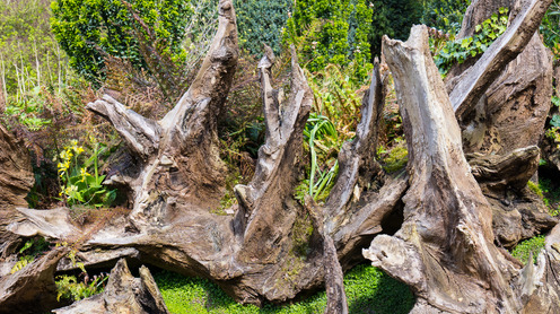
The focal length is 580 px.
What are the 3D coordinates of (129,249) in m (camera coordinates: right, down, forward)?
(-1.08, 0.66, 4.17)

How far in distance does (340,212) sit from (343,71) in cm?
353

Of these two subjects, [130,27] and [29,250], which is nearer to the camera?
[29,250]

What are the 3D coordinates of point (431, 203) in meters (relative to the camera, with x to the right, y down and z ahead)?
(0.90, 0.28, 3.41)

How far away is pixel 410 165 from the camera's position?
12.5ft

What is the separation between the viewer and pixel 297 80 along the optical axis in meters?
4.37

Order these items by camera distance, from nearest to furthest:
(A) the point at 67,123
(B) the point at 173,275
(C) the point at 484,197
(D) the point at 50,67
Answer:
1. (C) the point at 484,197
2. (B) the point at 173,275
3. (A) the point at 67,123
4. (D) the point at 50,67

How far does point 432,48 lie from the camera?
5.63 meters

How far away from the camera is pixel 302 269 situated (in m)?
4.06

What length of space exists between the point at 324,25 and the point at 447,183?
13.8 ft

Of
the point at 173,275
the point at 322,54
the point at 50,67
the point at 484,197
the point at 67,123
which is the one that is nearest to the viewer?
the point at 484,197

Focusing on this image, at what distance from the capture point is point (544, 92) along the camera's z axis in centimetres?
439

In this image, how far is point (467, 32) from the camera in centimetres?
496

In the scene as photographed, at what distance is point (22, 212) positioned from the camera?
4.30 metres

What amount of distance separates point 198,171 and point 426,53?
1996 mm

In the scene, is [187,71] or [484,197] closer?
[484,197]

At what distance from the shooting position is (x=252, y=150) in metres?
5.66

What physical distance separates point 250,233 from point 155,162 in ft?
3.14

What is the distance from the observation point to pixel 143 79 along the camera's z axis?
5.68 metres

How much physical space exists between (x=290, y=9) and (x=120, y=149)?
4.74 meters

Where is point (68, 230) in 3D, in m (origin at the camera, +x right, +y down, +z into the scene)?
(-1.53, 0.54, 4.23)

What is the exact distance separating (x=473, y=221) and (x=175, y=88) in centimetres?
325

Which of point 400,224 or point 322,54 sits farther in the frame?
point 322,54
